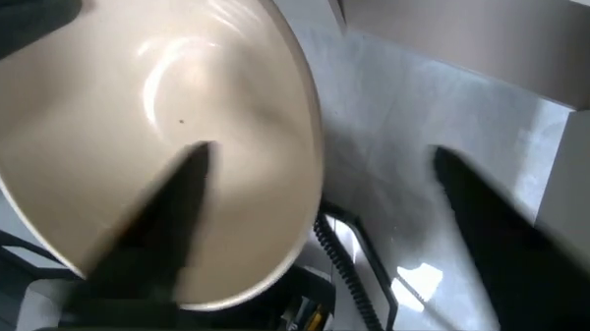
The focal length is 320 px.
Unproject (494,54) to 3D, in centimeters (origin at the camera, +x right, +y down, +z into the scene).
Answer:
(33.3, -18.6, 52.5)

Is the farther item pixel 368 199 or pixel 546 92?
pixel 368 199

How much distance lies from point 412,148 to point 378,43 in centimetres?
23.2

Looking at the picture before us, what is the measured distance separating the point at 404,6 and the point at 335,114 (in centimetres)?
24.8

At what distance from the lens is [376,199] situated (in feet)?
2.35

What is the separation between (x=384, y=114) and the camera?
678mm

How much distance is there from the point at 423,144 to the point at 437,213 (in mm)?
152

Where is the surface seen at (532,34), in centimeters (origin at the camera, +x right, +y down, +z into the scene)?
(38.1, -21.0, 50.1)

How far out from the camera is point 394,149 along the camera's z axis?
2.250 feet

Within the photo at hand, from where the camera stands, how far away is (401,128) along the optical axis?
67.5 centimetres

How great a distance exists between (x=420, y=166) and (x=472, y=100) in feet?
0.54

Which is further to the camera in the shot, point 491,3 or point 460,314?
point 460,314

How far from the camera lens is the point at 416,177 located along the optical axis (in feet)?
2.24

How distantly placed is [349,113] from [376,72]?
0.333ft

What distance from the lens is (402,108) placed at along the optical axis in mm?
668

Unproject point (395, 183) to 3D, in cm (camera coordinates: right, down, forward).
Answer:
(22.0, 3.8, 69.8)

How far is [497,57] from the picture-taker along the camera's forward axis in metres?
0.52

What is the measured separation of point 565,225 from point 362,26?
0.45m

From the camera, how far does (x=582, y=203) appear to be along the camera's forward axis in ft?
1.40

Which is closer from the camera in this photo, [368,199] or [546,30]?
[546,30]

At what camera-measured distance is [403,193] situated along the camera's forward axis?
2.287ft
